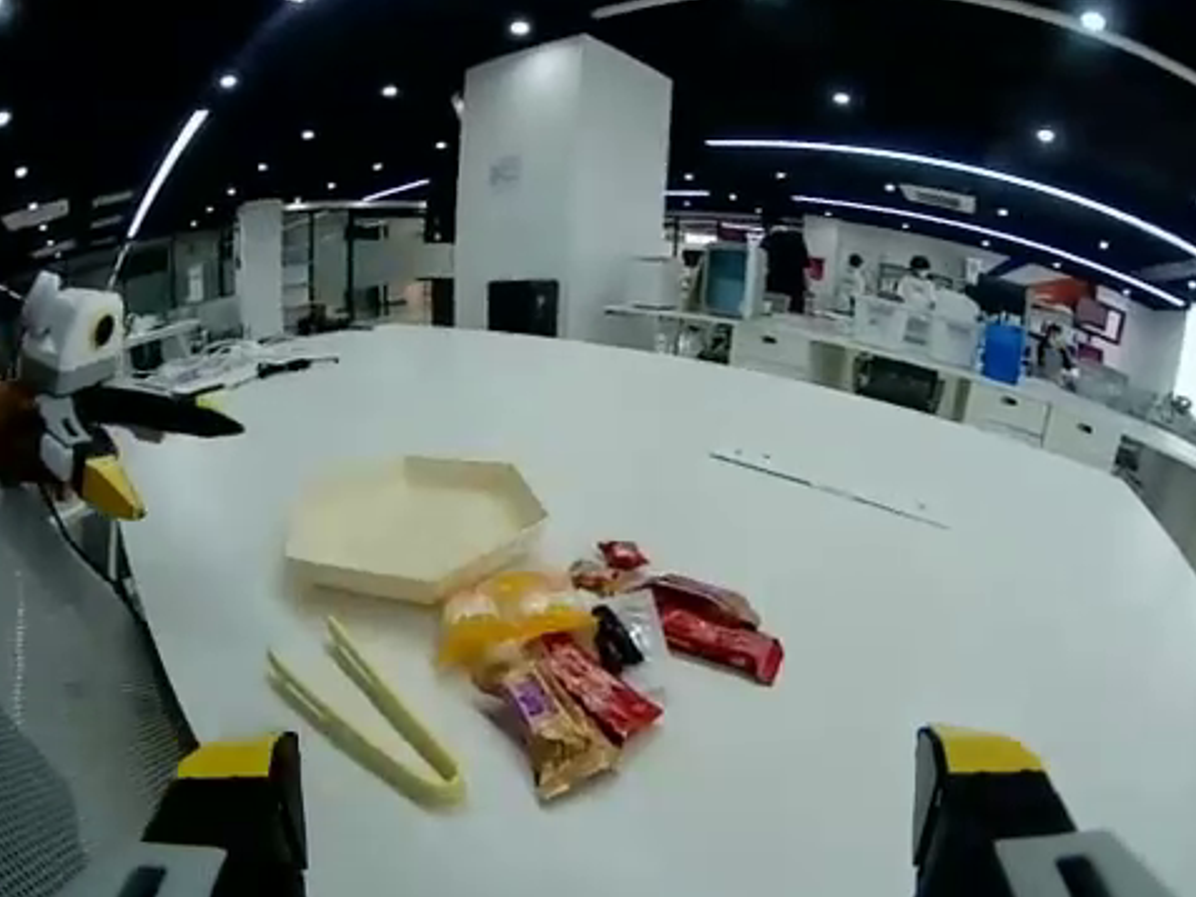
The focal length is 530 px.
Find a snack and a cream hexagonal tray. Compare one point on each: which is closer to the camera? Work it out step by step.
Snack: pixel (755, 652), depth ≈ 29.4 cm
Cream hexagonal tray: pixel (414, 527), depth ≈ 41.8 cm
Comparison: 29.4 < 41.8
Closer to the camera: snack
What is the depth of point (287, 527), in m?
0.412
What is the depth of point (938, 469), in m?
0.645
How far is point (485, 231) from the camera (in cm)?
306.8
